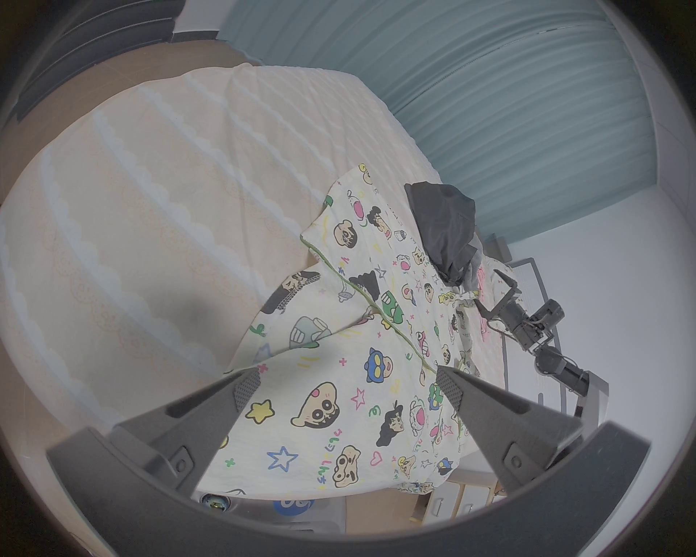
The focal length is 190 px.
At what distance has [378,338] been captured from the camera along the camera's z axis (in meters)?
0.226

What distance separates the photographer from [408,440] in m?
0.220

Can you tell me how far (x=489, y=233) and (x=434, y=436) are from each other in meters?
2.127

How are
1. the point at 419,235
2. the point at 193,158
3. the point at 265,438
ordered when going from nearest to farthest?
the point at 265,438 → the point at 193,158 → the point at 419,235

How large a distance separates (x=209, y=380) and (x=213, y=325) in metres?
0.041

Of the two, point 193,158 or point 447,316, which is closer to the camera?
point 193,158

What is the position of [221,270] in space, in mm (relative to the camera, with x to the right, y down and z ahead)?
(-104, -7, 139)

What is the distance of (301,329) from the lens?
16.8 cm

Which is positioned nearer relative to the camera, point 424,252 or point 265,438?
point 265,438

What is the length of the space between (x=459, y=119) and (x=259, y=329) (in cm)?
168.2

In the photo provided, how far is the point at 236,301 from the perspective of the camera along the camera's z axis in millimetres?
141

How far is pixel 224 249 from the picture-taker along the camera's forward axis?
0.475 feet

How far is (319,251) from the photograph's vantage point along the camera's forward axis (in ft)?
0.686

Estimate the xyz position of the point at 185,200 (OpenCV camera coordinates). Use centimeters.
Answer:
(-14.3, -6.9, 12.7)

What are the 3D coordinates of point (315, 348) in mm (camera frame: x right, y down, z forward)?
(-28, 63, 164)

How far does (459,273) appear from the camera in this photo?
0.475 metres

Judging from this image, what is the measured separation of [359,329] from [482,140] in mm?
1690

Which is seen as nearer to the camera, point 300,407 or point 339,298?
point 300,407

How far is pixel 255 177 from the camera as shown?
7.23 inches

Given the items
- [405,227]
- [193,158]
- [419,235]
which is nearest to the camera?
[193,158]

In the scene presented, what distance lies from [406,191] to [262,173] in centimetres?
41.9

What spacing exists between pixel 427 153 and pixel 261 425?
172.4 centimetres

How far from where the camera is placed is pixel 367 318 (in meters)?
0.224
